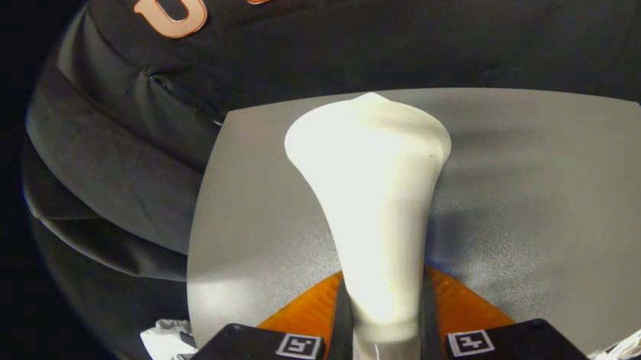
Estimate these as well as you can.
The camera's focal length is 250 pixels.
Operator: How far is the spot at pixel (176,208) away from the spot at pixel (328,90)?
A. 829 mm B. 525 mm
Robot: A.
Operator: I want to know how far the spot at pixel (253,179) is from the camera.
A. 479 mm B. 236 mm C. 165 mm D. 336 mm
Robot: B.
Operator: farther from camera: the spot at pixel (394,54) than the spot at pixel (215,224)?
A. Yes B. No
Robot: A.
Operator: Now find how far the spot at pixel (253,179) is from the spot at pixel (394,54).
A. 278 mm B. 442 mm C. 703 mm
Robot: C.
